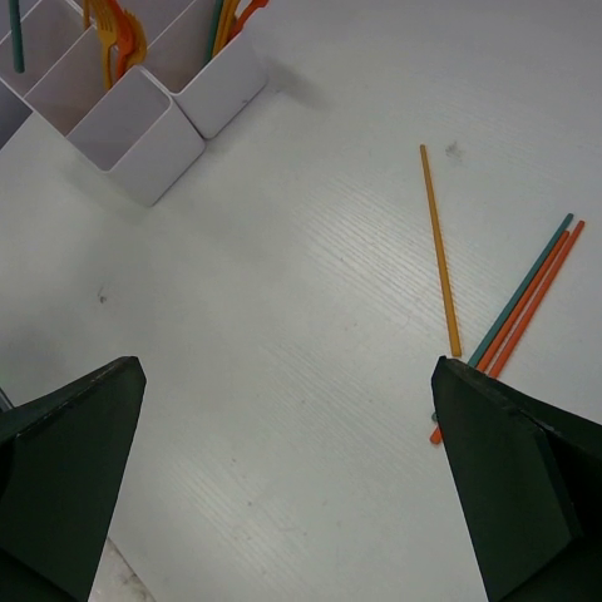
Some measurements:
range to the yellow stick at <439, 251> ... 393 mm.
finger-to-loose teal stick at <527, 282> gap ... 282 mm.
side shift to align with the yellow stick at <439, 251> ... 122 mm right.
